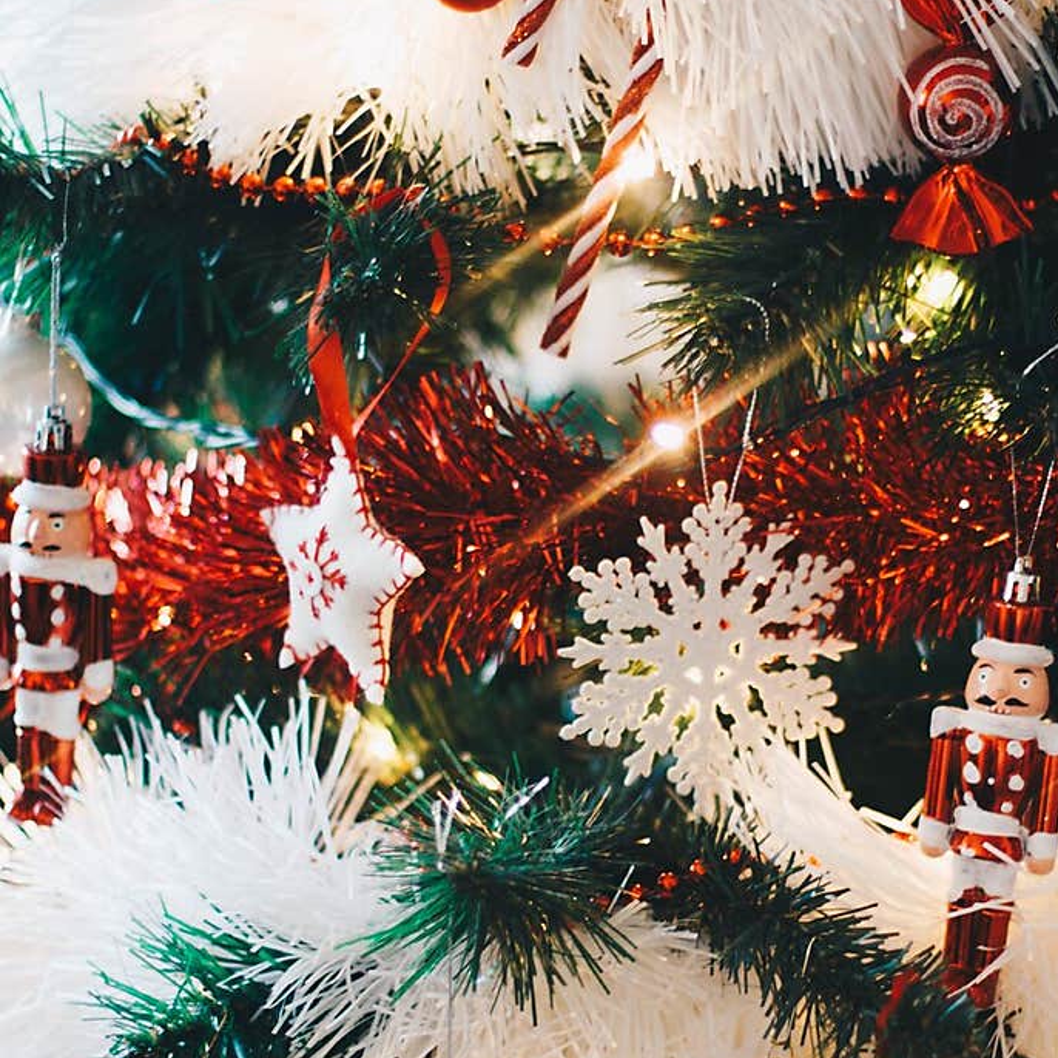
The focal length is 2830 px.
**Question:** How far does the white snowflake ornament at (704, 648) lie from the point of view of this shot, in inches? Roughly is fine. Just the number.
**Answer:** 34

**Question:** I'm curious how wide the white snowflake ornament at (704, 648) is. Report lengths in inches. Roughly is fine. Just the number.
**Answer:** 3

